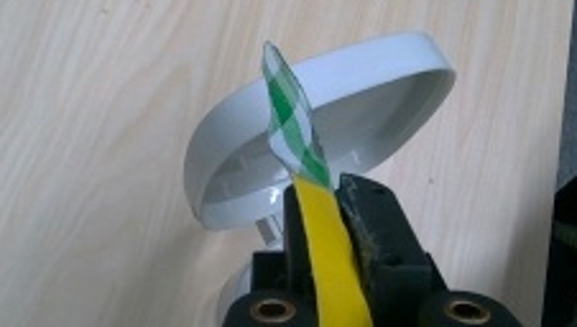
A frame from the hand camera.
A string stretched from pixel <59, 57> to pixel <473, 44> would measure 0.259m.
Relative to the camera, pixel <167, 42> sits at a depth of 0.323m.
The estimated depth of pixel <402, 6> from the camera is 0.371m.
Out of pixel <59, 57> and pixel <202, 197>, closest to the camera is pixel <202, 197>.
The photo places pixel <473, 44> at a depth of 0.373m.
